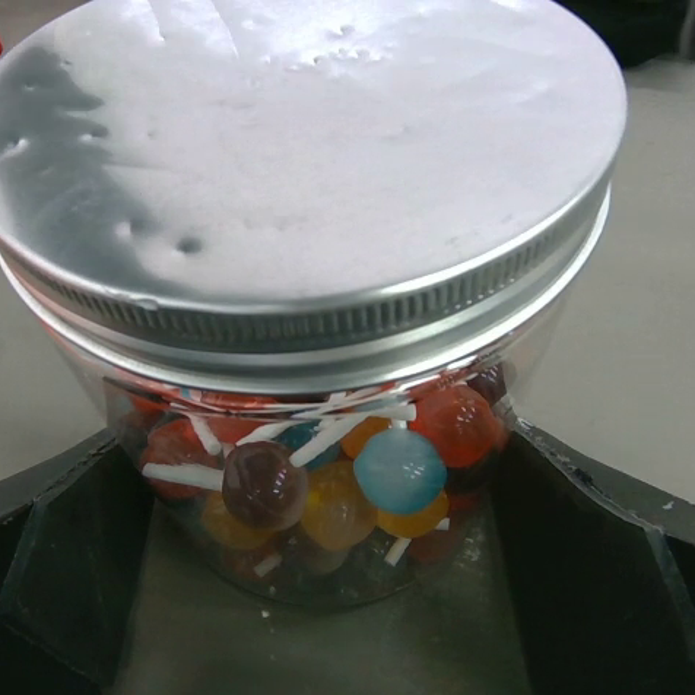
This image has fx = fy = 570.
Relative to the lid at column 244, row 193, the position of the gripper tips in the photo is lower.
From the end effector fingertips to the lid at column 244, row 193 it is 9 cm.
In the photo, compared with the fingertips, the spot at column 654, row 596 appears lower.
